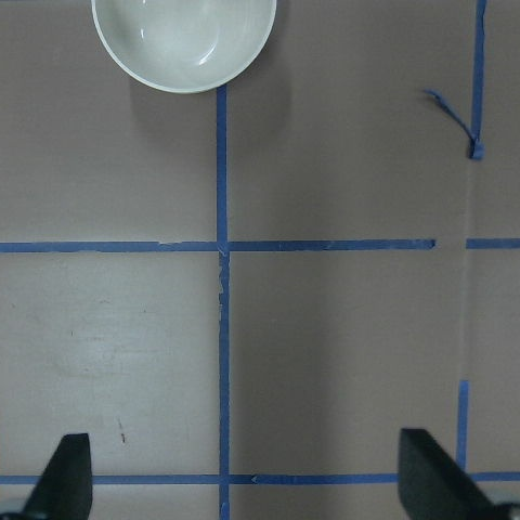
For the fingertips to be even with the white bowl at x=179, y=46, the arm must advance 13.2 inches.
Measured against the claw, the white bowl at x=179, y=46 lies left.
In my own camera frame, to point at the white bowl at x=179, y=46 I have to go up.
